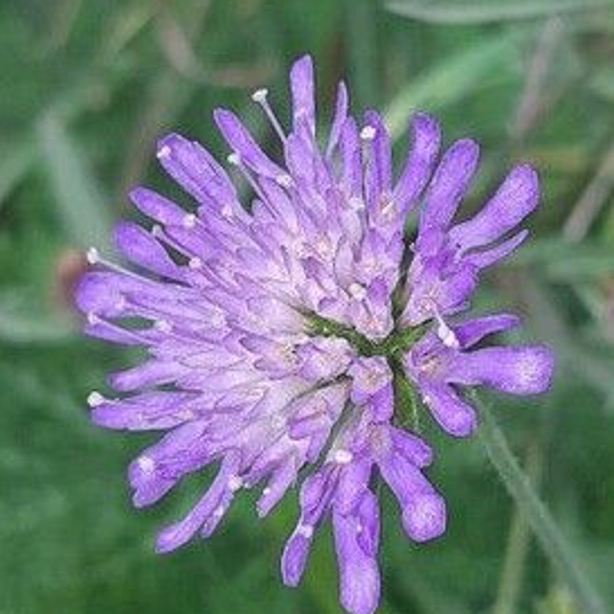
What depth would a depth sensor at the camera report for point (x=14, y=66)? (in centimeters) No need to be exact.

Approx. 29 cm.

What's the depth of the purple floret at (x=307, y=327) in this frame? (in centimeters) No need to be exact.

Approx. 19 cm.

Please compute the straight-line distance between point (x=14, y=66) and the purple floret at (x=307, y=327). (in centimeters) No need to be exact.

Approx. 12 cm.

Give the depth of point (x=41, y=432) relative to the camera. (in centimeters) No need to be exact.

Approx. 26 cm.

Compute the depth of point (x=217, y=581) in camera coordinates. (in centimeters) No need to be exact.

Approx. 26 cm.

